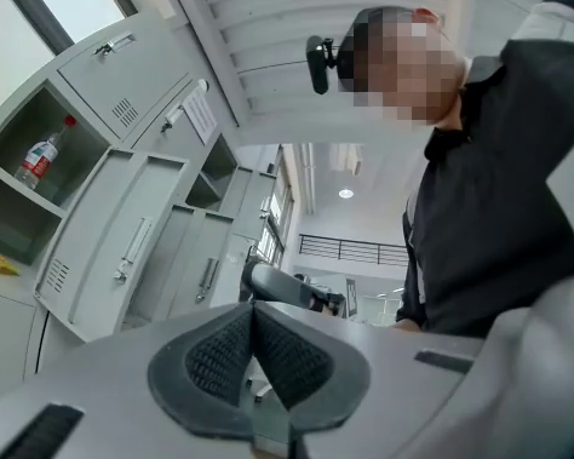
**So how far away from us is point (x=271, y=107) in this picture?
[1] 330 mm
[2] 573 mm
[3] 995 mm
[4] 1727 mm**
4

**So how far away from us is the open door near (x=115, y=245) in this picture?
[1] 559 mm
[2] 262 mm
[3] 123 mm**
2

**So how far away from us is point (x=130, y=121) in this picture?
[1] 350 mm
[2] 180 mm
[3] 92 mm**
1

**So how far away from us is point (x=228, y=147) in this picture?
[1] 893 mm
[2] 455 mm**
1

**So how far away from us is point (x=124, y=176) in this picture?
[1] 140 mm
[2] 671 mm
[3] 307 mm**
3

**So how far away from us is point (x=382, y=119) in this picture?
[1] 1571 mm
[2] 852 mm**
1

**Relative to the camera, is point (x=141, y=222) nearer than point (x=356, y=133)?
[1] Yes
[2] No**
1

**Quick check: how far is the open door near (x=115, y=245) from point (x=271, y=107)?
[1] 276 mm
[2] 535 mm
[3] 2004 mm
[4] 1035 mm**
3

